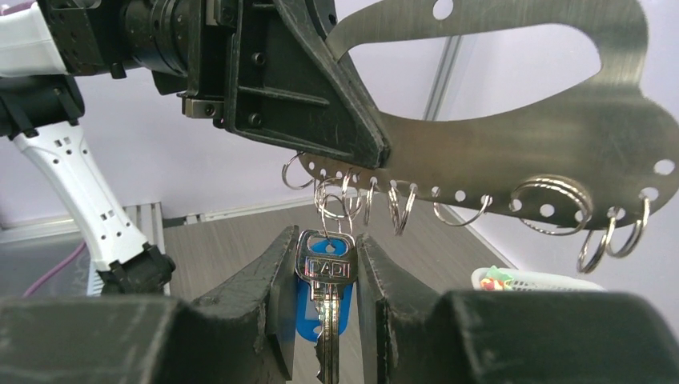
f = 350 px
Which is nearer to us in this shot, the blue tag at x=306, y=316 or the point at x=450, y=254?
the blue tag at x=306, y=316
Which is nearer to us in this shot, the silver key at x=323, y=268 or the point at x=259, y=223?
the silver key at x=323, y=268
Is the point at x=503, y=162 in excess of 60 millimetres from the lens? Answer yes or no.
yes
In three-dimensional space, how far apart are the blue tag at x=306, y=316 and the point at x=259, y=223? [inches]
27.5 inches
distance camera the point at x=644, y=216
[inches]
4.1 inches
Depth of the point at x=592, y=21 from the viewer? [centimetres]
10.3 centimetres
